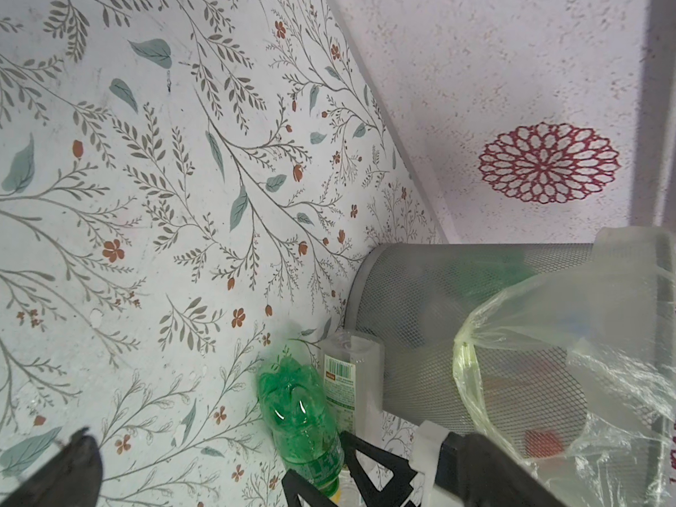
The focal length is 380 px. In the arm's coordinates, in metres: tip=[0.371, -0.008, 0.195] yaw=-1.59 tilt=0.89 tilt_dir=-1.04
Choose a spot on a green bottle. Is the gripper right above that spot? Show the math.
Green bottle: pixel (299, 419)
Going straight down, the gripper lands at: (41, 320)
Gap right in the picture ~ 0.187 m
Gap up in the picture ~ -0.111 m
Picture right, in the arm's axes = (cos(yaw), sin(yaw)) = (cos(-1.59), sin(-1.59)) = (-0.019, -1.000)
Picture up, in the arm's axes = (-sin(yaw), cos(yaw)) = (1.000, -0.019)
Move = gap right * picture right + gap up * picture up = 0.187 * (-0.019, -1.000) + (-0.111) * (1.000, -0.019) = (-0.115, -0.185) m
Goal = tip + move = (0.371, -0.008) + (-0.115, -0.185) = (0.256, -0.193) m
Length of the move = sqrt((-0.115)**2 + (-0.185)**2) = 0.218 m
Lined up (within 0.02 m)? 0.218 >= 0.02, so no
